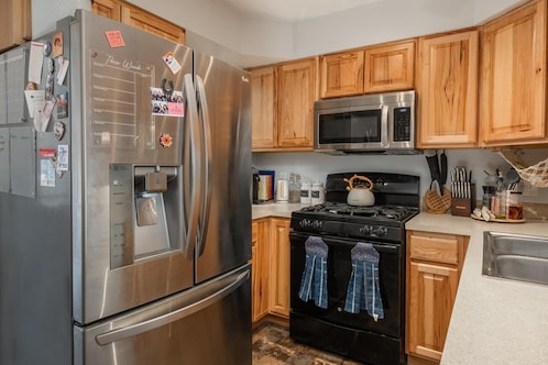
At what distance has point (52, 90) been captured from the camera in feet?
4.07

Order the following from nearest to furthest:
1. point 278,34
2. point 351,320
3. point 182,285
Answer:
point 182,285, point 351,320, point 278,34

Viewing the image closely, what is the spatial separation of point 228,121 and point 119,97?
543 millimetres

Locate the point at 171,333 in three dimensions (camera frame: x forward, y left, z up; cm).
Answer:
(143, 43, -63)

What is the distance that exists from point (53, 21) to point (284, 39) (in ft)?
5.63

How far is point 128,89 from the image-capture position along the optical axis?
1.24 m

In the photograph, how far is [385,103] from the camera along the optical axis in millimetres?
2247

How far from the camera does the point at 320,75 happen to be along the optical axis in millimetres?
2596

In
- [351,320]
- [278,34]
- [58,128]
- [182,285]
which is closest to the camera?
[58,128]

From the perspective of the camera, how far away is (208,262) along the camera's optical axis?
62.5 inches

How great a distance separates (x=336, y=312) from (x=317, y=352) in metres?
0.33

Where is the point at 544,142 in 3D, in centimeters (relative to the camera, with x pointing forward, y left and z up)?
(162, -140, 21)

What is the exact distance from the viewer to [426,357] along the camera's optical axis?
6.56ft

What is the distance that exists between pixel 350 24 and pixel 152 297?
2248 millimetres

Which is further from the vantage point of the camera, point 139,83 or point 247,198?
point 247,198

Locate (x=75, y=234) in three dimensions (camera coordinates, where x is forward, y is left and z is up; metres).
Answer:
(1.17, 0.68, -0.18)

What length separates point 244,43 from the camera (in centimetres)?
265

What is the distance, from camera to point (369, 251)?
204 centimetres

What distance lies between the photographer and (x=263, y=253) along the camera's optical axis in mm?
2511

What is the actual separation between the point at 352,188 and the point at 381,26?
1.23 m

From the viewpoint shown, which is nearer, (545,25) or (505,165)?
(545,25)

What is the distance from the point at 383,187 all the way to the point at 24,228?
2249 millimetres
